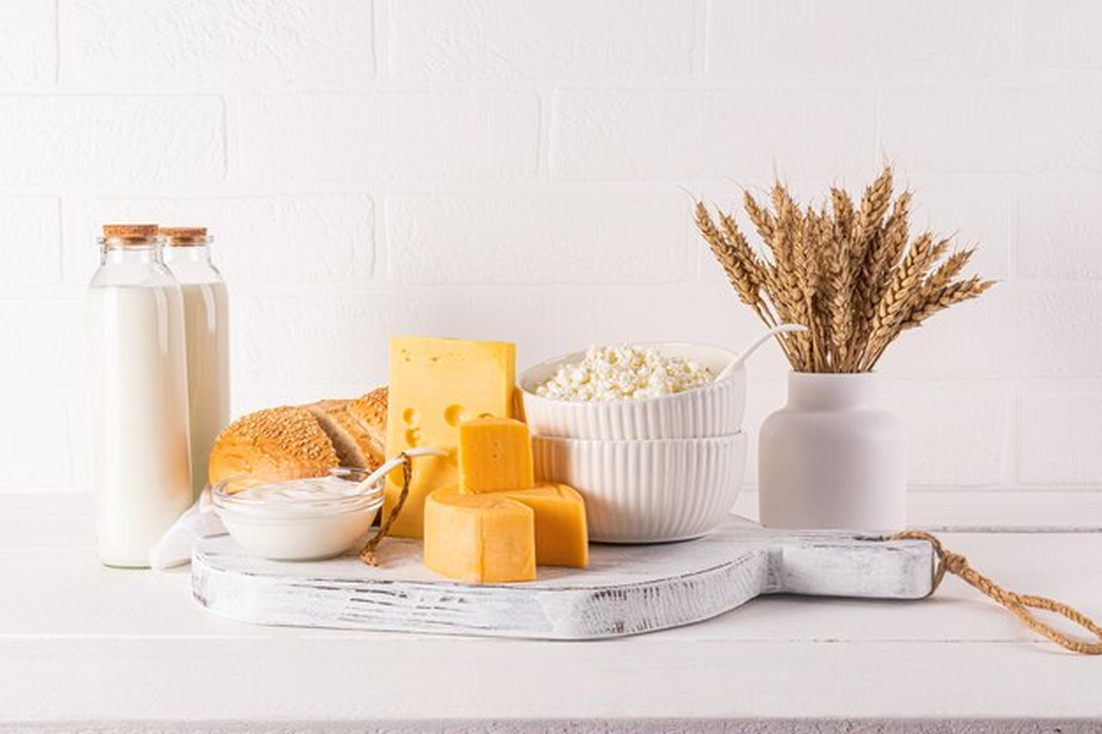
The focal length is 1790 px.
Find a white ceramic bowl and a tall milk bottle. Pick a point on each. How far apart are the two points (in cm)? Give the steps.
White ceramic bowl: at (641, 411), depth ≈ 109.6 cm
Tall milk bottle: at (136, 395), depth ≈ 112.8 cm
Gap across the image ≈ 31.6 cm
Depth gap = 112.8 − 109.6 = 3.2 cm
Total distance = √(gap across the image² + depth gap²) = √(31.6² + 3.2²) = 31.8 cm
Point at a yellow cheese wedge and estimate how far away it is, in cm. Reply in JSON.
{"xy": [439, 411], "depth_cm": 114.0}
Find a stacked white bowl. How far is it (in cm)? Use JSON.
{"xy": [645, 451], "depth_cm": 109.5}
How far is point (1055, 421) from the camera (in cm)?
139.9
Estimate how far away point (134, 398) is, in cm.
112.9
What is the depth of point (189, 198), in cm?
137.4
